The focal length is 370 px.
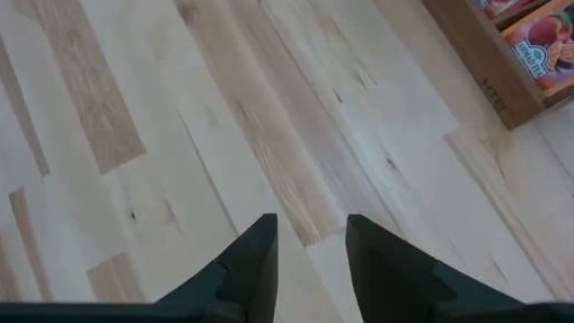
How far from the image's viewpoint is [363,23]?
360 mm

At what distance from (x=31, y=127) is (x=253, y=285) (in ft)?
1.245

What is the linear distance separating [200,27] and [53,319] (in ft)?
1.218

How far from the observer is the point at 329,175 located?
12.70 inches

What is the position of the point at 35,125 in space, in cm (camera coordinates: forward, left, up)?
(34.9, 24.6, 3.5)

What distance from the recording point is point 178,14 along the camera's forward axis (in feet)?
1.226

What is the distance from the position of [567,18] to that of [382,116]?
0.501 ft

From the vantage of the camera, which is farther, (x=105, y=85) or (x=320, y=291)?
(x=105, y=85)

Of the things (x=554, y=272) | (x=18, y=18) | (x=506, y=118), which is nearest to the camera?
(x=554, y=272)

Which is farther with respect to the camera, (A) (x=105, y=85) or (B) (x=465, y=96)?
(A) (x=105, y=85)

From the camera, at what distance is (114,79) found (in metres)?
0.358

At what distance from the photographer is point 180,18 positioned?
1.220 feet

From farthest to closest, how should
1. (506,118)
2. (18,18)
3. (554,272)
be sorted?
(18,18) > (506,118) > (554,272)

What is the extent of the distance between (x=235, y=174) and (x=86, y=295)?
16.3 cm

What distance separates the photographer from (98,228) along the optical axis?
12.60 inches

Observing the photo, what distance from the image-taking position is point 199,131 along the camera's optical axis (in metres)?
0.339

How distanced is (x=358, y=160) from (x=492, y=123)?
12.4 centimetres

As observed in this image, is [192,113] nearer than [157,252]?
No

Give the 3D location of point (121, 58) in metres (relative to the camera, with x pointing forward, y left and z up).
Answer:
(0.364, 0.167, 0.104)

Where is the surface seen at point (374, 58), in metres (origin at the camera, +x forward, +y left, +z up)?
(0.350, -0.083, 0.098)

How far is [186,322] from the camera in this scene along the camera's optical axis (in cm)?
3.5

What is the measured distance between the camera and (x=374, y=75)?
1.132 ft

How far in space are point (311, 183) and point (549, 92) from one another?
19.9 centimetres
